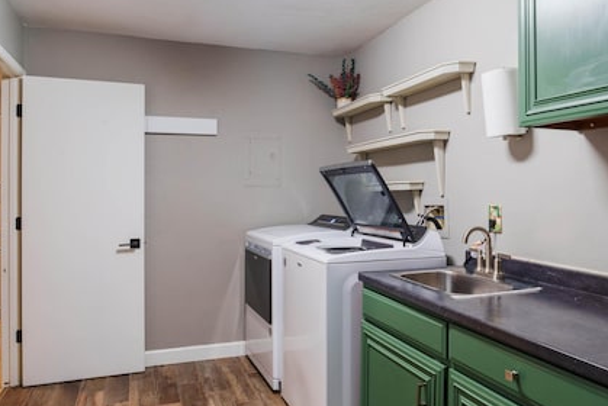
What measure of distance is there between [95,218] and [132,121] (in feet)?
2.39

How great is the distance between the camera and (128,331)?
3235 mm

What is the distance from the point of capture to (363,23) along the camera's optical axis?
123 inches

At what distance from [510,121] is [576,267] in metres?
0.67

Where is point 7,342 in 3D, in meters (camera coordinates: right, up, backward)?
(-1.96, -0.93, -3.00)

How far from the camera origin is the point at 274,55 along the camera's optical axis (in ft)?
12.2

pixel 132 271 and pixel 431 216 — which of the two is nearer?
pixel 431 216

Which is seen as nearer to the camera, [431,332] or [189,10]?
[431,332]

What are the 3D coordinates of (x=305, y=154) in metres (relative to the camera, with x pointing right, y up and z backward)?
(0.01, 0.41, -3.82)

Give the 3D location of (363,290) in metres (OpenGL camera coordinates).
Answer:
(0.28, -0.41, -2.16)

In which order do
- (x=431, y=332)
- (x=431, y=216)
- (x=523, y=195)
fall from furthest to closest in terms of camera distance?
(x=431, y=216) → (x=523, y=195) → (x=431, y=332)

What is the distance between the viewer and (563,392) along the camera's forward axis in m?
1.14

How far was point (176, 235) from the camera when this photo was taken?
3484 mm

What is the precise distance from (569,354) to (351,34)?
9.02 ft

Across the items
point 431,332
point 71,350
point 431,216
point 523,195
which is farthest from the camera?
point 71,350

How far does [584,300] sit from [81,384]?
301 cm

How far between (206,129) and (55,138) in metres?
1.04

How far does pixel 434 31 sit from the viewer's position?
2.69 meters

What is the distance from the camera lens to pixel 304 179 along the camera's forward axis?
3811 mm

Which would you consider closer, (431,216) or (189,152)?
(431,216)

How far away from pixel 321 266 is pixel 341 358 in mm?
463

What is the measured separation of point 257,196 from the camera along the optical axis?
3685mm

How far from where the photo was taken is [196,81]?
11.5 feet
